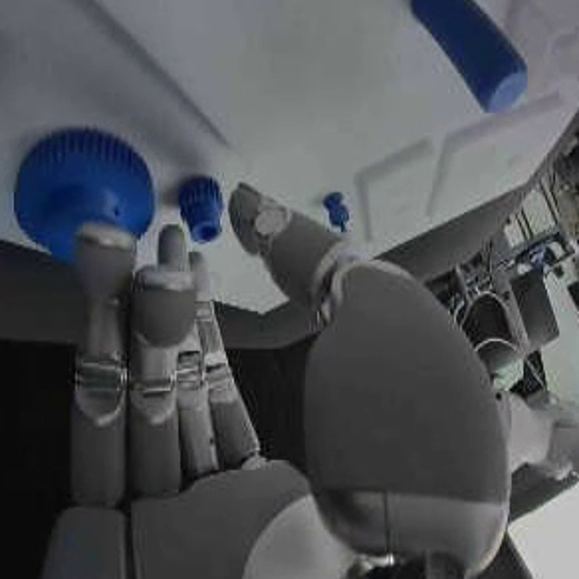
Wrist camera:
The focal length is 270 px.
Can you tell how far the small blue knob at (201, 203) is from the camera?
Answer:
Roughly 4.5 inches
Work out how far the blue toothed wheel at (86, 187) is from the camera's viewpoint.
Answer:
Roughly 3.0 inches
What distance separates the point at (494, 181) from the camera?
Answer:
Roughly 9.0 inches
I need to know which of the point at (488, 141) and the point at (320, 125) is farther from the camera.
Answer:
The point at (488, 141)
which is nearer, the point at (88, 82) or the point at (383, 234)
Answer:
The point at (88, 82)
